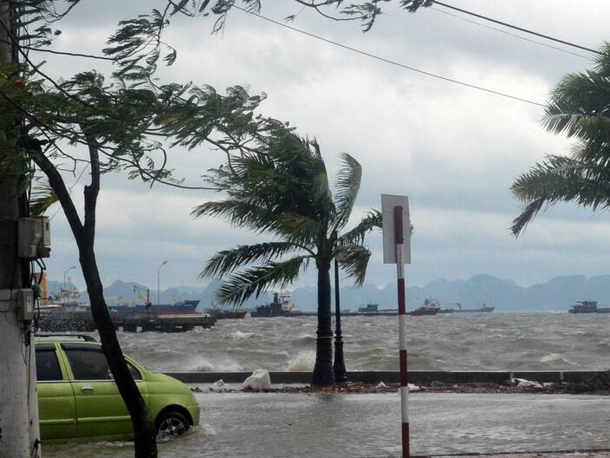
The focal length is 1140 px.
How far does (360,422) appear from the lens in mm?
18403

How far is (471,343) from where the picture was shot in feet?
213

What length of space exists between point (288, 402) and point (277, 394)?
2936 mm

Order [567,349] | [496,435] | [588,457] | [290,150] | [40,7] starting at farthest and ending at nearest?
1. [567,349]
2. [496,435]
3. [588,457]
4. [290,150]
5. [40,7]

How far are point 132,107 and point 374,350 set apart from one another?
45350 mm

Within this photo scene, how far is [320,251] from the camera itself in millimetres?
25783

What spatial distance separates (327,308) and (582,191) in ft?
20.3

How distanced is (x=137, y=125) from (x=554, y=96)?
16.9 m

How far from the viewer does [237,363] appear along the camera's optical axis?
45184 mm

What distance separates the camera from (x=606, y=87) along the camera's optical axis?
2369 cm

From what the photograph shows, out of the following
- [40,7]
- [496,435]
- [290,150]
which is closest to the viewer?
[40,7]

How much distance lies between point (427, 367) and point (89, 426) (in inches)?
1093

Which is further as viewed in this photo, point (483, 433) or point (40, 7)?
point (483, 433)

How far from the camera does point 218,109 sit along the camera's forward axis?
352 inches

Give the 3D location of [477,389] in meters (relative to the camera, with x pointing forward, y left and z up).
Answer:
(25.89, -3.92, -3.65)

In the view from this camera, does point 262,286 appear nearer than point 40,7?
No

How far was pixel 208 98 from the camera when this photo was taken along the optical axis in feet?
29.6

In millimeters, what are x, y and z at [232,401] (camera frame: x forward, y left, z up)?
(23709, 1500, -3567)

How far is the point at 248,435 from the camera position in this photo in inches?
665

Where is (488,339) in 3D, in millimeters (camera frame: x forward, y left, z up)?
(68569, -11019, -6642)

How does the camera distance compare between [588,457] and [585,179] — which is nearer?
[588,457]

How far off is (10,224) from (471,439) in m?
7.49

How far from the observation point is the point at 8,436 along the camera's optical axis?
10.6 m
